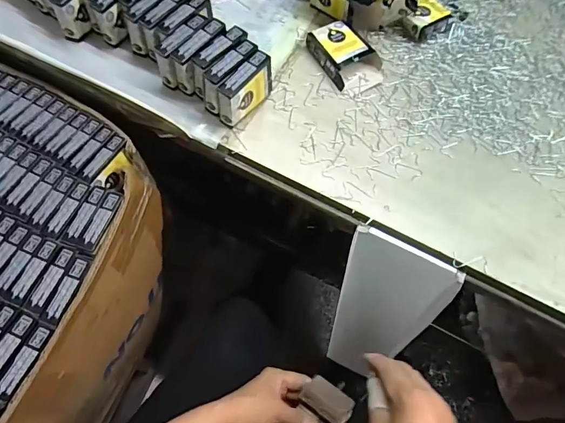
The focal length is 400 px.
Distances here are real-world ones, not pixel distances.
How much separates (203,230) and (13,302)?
73.7 cm

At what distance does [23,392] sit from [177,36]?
0.38m

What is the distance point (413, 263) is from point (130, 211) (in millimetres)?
325

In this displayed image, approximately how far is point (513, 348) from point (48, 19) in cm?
100.1

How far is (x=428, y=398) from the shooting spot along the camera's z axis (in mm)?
339

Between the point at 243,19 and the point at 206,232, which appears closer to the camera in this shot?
the point at 243,19

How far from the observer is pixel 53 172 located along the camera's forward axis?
0.46 m

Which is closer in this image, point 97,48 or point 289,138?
point 289,138

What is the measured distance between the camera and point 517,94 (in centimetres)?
50.0

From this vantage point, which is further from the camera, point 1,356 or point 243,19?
point 243,19

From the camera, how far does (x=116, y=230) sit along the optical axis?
435 mm

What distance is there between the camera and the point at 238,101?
1.414 feet

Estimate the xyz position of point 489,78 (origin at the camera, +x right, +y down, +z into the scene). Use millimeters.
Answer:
(262, -168, 507)

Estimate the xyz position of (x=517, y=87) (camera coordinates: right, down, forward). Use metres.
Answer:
(0.295, -0.157, 0.505)

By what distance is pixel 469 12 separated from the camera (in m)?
0.55

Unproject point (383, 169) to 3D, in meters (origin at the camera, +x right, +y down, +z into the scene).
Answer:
(0.112, -0.047, 0.446)

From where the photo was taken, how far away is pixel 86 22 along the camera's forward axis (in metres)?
0.50

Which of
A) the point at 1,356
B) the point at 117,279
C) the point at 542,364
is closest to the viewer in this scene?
the point at 1,356

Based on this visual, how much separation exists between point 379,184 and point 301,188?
3.33 inches

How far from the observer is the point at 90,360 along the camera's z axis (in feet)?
1.63

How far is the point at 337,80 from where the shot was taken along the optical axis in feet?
1.61

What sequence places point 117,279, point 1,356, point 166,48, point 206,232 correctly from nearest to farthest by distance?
point 1,356, point 166,48, point 117,279, point 206,232

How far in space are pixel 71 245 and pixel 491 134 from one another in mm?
486
